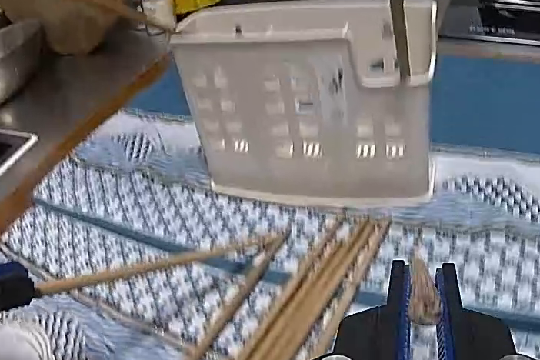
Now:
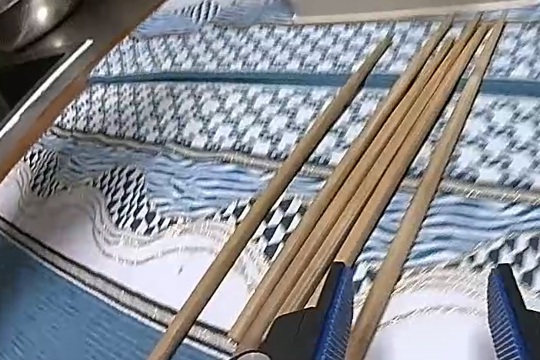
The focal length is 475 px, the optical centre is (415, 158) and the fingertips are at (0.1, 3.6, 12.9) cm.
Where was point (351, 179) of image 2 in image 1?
out of view
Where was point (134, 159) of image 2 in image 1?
[72, 308]
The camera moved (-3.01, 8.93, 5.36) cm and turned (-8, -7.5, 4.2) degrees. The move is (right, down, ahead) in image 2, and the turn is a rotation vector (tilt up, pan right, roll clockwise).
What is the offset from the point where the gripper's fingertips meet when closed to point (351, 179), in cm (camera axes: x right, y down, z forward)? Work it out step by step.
Match in image 1: out of view, so can't triangulate
Estimated depth: about 22.0 cm
Right of the camera = (x - centre x) * depth / focal length = (351 - 415) * 22.0 / 475 = -3.0 cm
Down from the camera = (y - centre y) * depth / focal length = (179 - 158) * 22.0 / 475 = 1.0 cm
From the fingertips = (right, down, depth) - fingertips = (-3.0, 1.0, 22.0) - (0.1, 3.6, 12.9) = (-3.1, -2.6, 9.1) cm
Would the fingertips close on that exact spot? no
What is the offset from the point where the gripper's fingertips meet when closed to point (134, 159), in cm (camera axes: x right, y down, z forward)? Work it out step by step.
Match in image 1: (72, 308)
Lens distortion: too large to triangulate
Estimated depth: about 27.2 cm
Right of the camera: about -18.4 cm
Down from the camera: about 0.1 cm
From the fingertips = (right, down, depth) - fingertips = (-18.4, 0.1, 27.2) - (0.1, 3.6, 12.9) = (-18.5, -3.5, 14.3) cm
Would the fingertips close on that exact spot? no
